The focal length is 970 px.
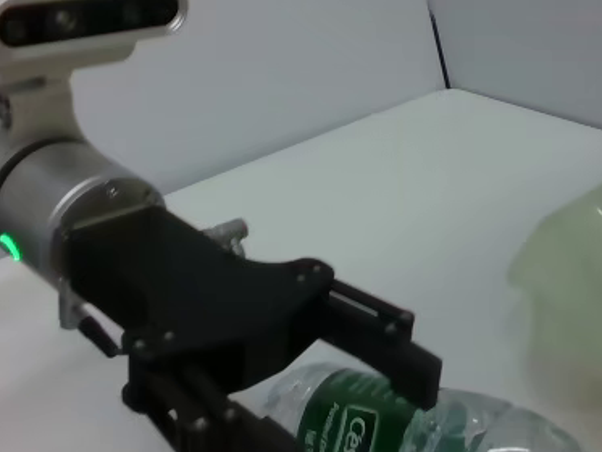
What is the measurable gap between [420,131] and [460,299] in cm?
32.8

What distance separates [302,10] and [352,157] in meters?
0.152

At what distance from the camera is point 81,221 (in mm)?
374

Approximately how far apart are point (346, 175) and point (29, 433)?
13.92 inches

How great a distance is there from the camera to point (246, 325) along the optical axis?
12.70 inches

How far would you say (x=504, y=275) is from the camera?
1.977 ft

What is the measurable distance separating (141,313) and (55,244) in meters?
0.055

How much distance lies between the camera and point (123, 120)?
886 mm

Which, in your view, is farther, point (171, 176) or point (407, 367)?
point (171, 176)

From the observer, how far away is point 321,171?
86.1 cm

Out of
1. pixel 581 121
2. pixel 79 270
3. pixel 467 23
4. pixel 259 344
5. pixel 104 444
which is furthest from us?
pixel 467 23

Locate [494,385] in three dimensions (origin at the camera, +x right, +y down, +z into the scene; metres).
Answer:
(0.100, 0.082, 0.502)

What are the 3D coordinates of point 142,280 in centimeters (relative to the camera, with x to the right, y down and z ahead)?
(-5.4, 1.8, 34.2)

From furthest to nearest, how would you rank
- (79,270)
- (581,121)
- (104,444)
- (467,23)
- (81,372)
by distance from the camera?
(467,23), (581,121), (81,372), (104,444), (79,270)

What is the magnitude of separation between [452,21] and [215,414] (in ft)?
2.310

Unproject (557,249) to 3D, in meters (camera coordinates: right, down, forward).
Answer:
(0.139, 0.013, 0.523)

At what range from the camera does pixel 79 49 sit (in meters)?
0.354

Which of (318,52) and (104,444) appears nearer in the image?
(104,444)

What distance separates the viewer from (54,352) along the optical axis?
677mm

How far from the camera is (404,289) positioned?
0.623m

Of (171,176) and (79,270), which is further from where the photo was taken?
(171,176)

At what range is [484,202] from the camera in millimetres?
711

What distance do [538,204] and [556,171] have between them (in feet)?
0.177
